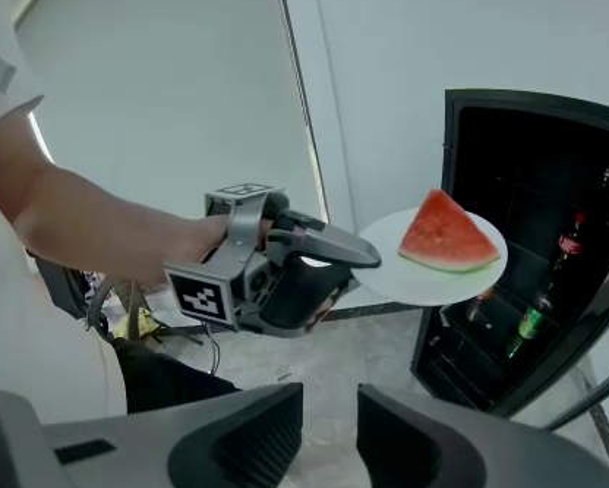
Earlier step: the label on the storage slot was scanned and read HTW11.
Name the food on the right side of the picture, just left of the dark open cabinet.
A slice of watermelon
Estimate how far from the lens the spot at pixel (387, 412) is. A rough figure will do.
It's 7 cm away.
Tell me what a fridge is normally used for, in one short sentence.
It keeps food and drinks cold.
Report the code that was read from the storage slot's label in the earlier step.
HTW11
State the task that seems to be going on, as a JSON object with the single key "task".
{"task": "moving a plate of food into or out of a fridge"}
